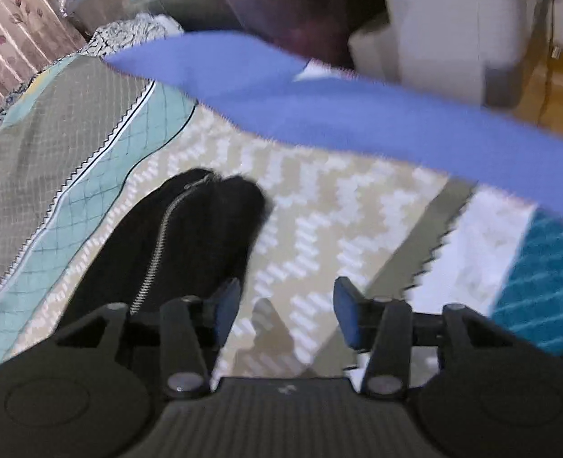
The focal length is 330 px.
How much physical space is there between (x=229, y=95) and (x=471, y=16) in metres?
0.19

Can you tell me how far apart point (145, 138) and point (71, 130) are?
0.10 meters

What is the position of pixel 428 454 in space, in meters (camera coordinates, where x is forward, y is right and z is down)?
(0.039, 0.022, 0.034)

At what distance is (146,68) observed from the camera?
258 millimetres

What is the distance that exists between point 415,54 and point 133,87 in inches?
9.60

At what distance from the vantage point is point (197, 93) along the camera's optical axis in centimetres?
23.7

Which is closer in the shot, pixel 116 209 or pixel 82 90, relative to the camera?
pixel 116 209

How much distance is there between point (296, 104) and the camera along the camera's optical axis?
190 millimetres

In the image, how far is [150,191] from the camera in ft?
0.67

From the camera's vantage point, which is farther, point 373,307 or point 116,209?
point 116,209

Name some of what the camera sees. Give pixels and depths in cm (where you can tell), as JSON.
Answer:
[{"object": "bedspread", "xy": [329, 222]}, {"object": "white bin", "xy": [450, 18], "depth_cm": 18.9}, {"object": "pants", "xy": [184, 240]}, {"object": "silver zipper", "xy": [157, 249]}]

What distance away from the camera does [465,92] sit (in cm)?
23.5

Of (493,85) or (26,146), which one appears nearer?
(493,85)

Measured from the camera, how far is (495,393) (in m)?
0.05

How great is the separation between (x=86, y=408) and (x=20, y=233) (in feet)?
0.94

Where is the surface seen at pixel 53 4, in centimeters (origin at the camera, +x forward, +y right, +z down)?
(63.1, -65.1, -61.8)

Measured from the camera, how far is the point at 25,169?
0.842 feet

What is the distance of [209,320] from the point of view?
93 mm
